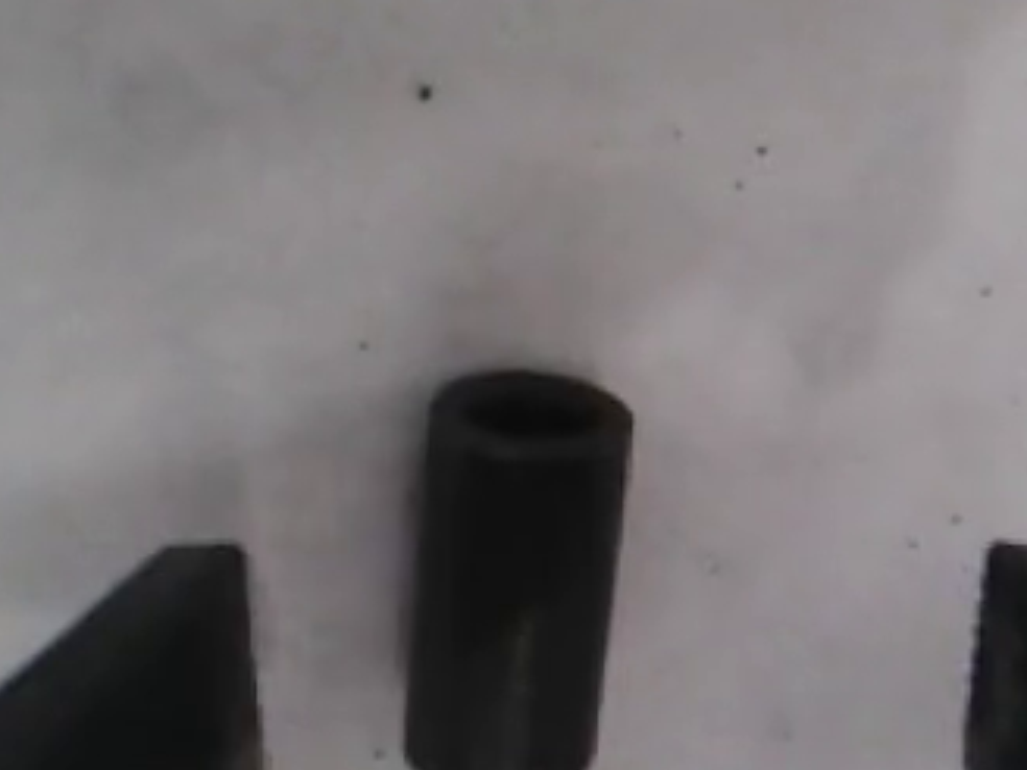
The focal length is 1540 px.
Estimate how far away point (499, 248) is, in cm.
13.6
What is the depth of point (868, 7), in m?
0.14
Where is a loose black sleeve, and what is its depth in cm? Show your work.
Location: (521, 590)
Endpoints: (408, 574), (611, 597)
Size in pixels = √((611 − 408)² + (597 − 574)²) = 204 px
Real size ≈ 1.8 cm
Distance from the camera = focal length × real size ÷ size in pixels = 1540 × 1.8 ÷ 204 = 13.6 cm
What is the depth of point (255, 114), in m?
0.12
